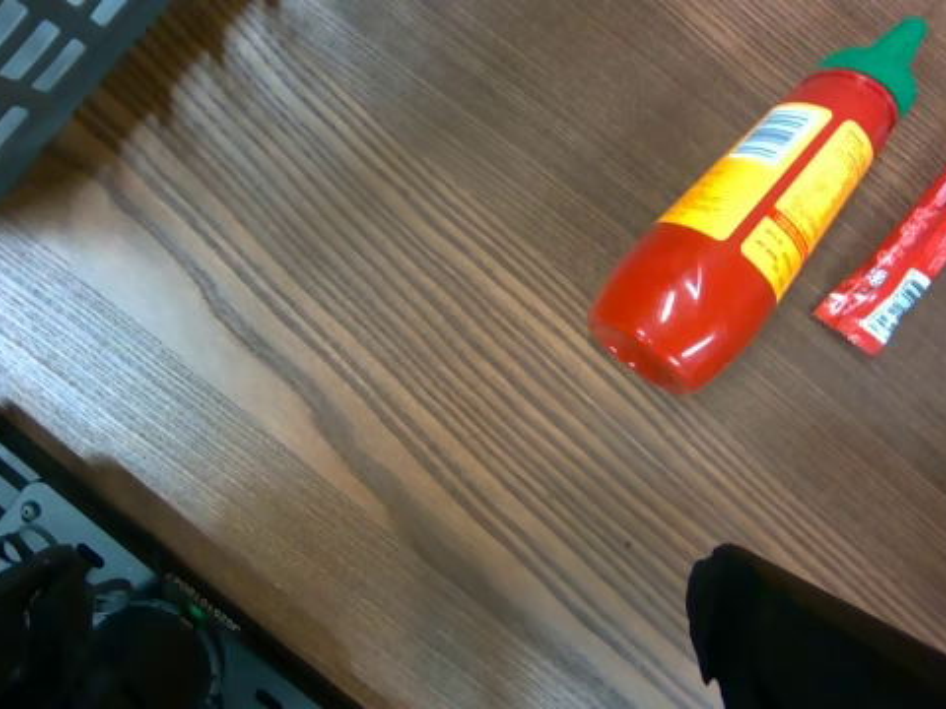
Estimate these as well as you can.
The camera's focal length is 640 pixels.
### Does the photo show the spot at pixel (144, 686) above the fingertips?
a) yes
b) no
b) no

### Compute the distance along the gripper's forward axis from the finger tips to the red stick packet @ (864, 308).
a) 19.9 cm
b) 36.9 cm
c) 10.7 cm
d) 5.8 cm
a) 19.9 cm

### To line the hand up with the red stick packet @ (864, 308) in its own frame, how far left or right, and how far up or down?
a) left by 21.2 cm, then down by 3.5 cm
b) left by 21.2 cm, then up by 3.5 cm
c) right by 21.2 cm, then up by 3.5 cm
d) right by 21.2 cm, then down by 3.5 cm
d) right by 21.2 cm, then down by 3.5 cm

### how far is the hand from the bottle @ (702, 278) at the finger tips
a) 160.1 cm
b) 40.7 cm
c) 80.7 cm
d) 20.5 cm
d) 20.5 cm

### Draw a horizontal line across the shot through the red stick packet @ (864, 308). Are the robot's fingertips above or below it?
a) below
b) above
a) below

